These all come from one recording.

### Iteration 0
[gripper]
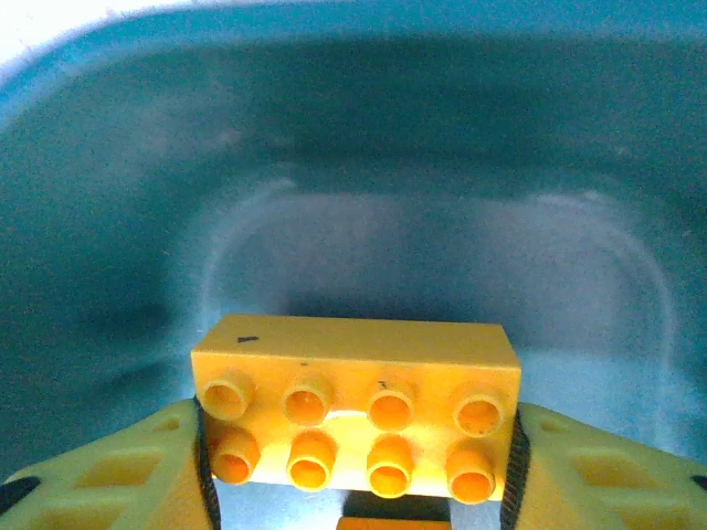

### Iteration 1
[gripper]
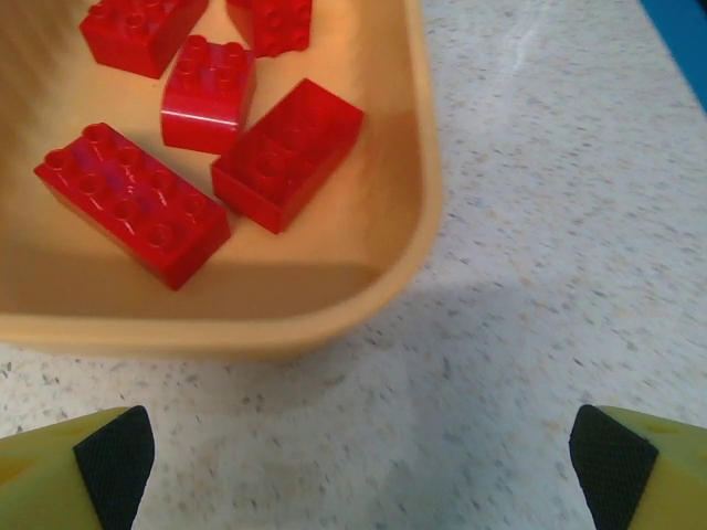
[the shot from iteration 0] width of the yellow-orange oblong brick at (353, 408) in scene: 4 cm.
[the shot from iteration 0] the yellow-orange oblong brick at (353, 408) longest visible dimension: 6 cm.
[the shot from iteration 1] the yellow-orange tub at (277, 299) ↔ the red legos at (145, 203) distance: 6 cm.
